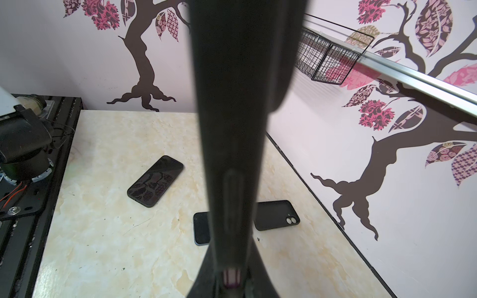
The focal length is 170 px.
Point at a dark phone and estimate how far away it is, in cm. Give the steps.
Location: (146, 190)
Opposite edges: (137, 201), (172, 158)
Apparent span = sqrt((172 - 137)^2 + (201 - 158)^2) = 55 px
Real span ≈ 14.7 cm
Depth = focal length * real span / apparent span = 170 * 14.7 / 55 = 45.4 cm
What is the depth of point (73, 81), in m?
0.562
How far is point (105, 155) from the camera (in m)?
0.460
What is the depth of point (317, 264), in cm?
42.9
